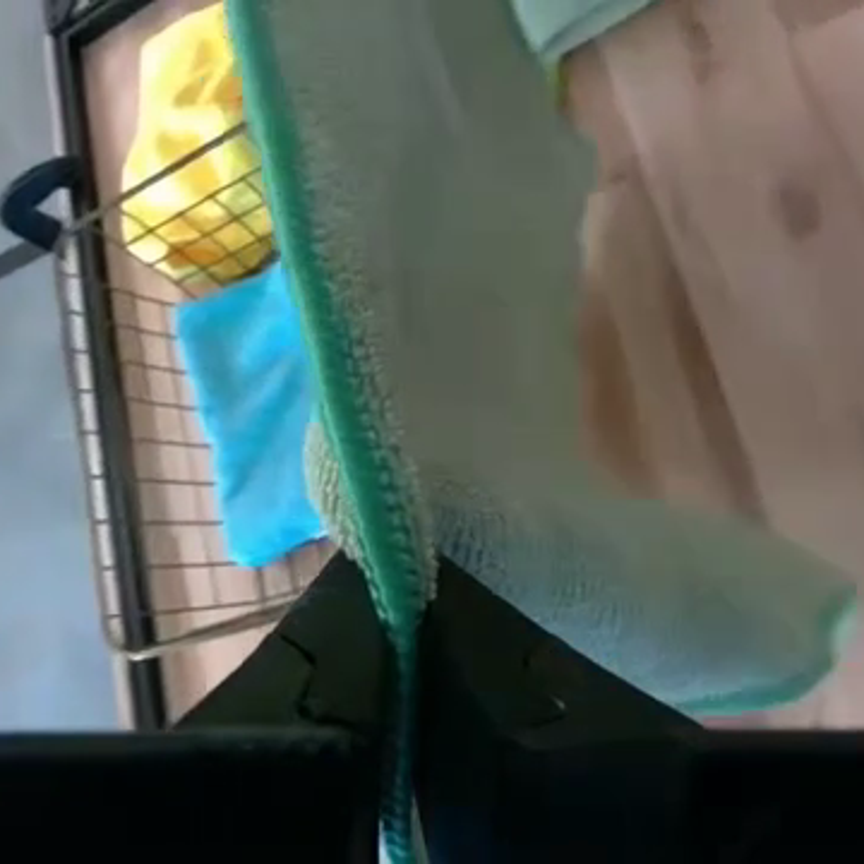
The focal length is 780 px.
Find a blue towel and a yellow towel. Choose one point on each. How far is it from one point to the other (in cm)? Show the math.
Blue towel: at (236, 327), depth ≈ 57.1 cm
Yellow towel: at (200, 217), depth ≈ 55.6 cm
Offset in the image plane ≈ 8.1 cm
Depth offset = 57.1 - 55.6 = 1.5 cm
Straight-line distance = √(offset in the image plane² + depth offset²) = √(8.1² + 1.5²) = 8.2 cm
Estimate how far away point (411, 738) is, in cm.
8.7
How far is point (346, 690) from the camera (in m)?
0.06
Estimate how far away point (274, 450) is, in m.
0.53
